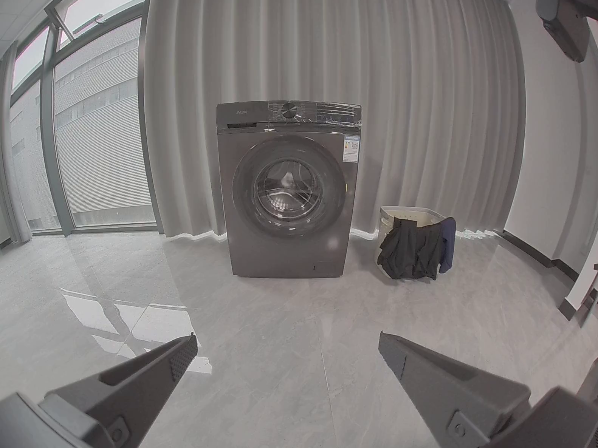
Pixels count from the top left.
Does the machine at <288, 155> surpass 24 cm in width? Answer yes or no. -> yes
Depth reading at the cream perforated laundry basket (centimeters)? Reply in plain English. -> 107.9 cm, roughly.
